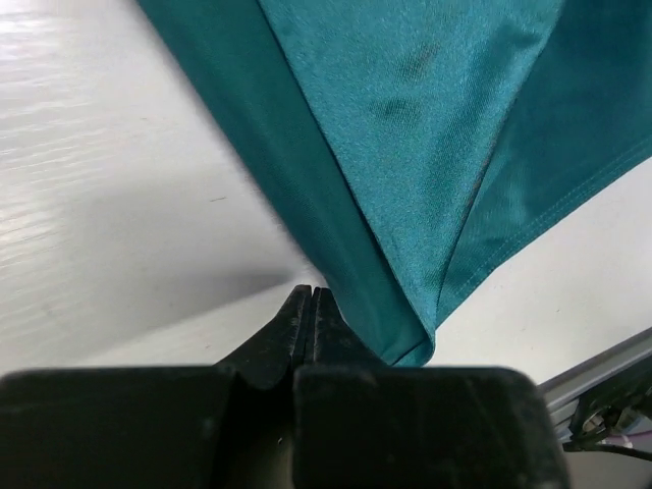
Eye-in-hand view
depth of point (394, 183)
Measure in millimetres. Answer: about 153 millimeters
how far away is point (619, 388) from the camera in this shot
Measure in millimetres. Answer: about 364 millimeters
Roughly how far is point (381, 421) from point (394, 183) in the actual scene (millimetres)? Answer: about 129 millimeters
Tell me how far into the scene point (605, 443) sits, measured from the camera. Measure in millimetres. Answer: about 395 millimeters
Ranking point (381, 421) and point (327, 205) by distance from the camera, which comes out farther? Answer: point (327, 205)
